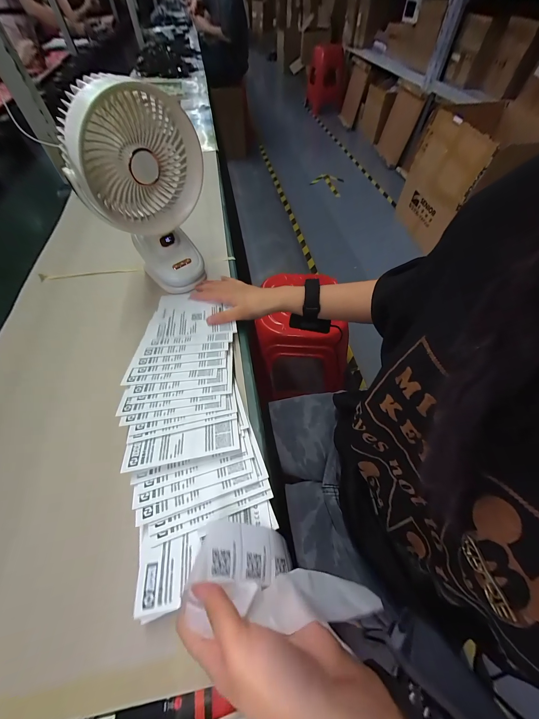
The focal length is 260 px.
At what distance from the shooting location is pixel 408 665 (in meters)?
0.143

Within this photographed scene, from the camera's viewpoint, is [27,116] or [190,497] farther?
[27,116]

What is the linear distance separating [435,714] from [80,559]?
65.8 cm

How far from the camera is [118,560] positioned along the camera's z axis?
1.808 feet

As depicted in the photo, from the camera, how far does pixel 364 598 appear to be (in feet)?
0.684

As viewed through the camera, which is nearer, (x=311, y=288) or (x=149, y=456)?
(x=149, y=456)

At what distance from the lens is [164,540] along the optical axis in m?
0.238

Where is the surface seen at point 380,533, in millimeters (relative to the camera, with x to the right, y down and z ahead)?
(134, 210, 312)

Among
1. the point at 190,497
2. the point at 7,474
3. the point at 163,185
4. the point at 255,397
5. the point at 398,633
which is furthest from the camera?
the point at 7,474

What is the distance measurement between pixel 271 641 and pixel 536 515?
164 mm

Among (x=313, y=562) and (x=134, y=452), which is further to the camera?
(x=313, y=562)

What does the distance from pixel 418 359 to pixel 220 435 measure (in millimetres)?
202

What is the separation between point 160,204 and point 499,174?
1571mm

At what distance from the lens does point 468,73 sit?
177.6 cm

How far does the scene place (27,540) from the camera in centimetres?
51.8

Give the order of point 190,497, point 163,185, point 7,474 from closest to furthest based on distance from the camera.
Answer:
point 190,497 → point 163,185 → point 7,474

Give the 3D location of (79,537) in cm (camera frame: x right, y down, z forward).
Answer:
(-40.8, 38.2, 55.4)

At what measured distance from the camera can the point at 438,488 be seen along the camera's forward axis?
18.8 cm

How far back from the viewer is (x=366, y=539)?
0.332 metres

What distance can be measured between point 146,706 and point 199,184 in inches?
21.73

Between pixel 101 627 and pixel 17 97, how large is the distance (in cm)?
107.5

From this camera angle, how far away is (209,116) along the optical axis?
103.1cm

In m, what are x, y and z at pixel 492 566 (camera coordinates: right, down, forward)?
(0.120, 0.111, 0.139)
